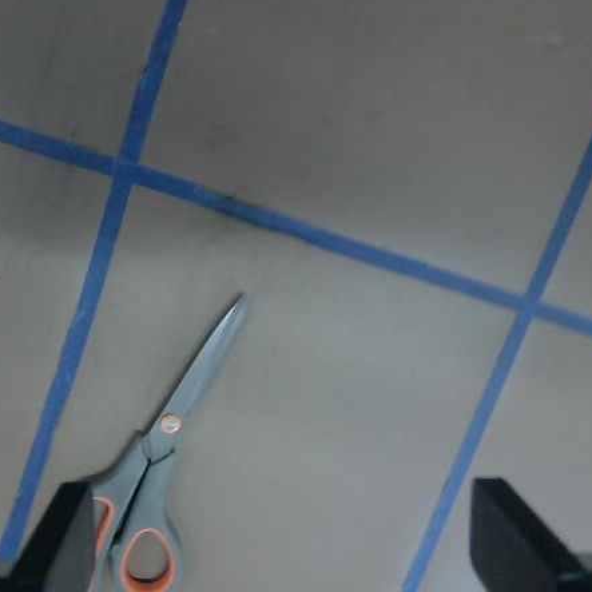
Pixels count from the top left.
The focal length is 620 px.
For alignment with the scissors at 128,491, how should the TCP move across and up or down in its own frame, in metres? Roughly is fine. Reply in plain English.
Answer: In gripper coordinates, pointing the fingers straight at the scissors at 128,491 calls for a shift of 0.07 m to the left and 0.08 m down.
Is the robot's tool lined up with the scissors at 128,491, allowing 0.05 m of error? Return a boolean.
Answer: false
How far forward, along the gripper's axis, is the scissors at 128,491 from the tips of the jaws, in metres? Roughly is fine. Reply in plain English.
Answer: Along the tool axis, the scissors at 128,491 sits beyond the tool tip by 0.18 m.
